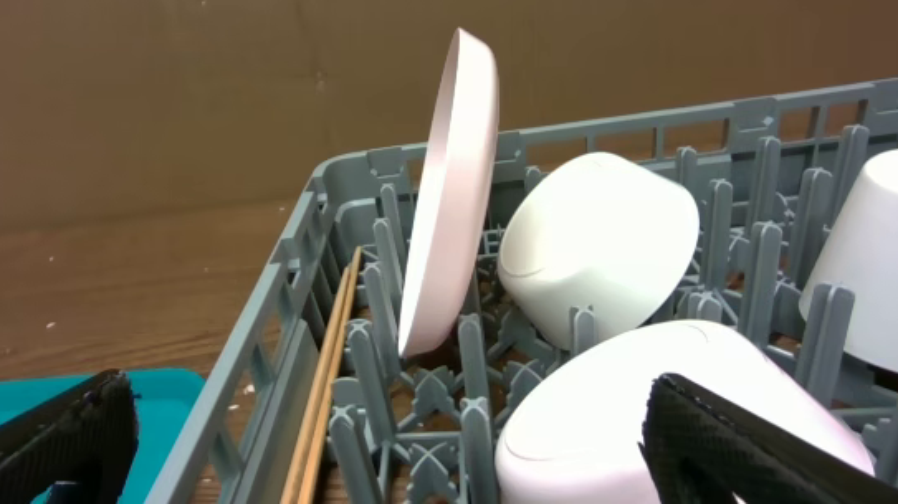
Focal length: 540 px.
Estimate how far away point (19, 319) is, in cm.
51.3
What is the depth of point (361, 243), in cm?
47.2
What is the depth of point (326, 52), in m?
0.58
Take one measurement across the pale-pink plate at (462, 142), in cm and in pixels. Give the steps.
Actual size ≈ 14.8 cm
Opposite edges: (424, 351), (481, 41)
Size in the image = sqrt((481 - 424)^2 + (351 - 41)^2) = 315 px
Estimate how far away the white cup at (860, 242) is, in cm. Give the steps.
Actual size ≈ 8.5 cm
Opposite edges: (860, 172), (860, 357)
Size in the image = 357 - 172 = 185 px
Distance = focal length * actual size / size in the image = 540 * 8.5 / 185 = 24.8 cm
